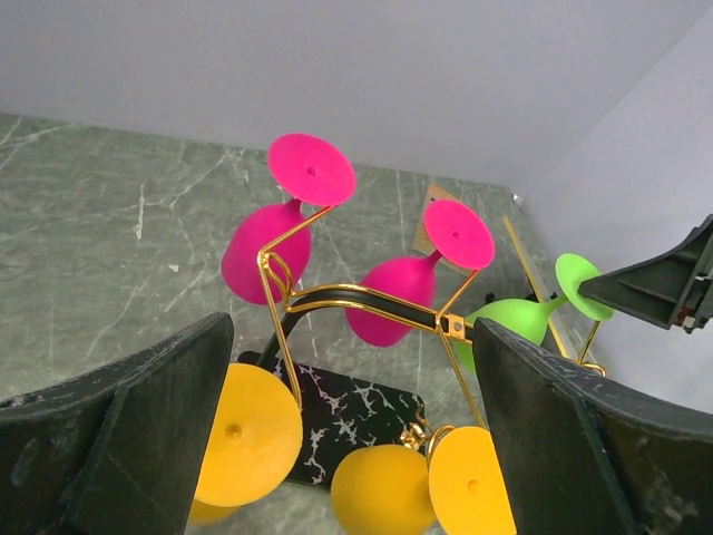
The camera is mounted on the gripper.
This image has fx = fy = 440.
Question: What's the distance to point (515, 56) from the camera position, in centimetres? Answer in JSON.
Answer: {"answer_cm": 75.6}

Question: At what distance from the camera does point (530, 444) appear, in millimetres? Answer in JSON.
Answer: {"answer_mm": 101}

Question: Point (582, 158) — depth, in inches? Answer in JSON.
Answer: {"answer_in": 37.6}

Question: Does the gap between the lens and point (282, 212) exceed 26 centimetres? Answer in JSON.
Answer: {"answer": true}

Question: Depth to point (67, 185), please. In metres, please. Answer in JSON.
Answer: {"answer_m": 0.605}

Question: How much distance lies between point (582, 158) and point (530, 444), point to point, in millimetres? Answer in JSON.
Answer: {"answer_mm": 1013}

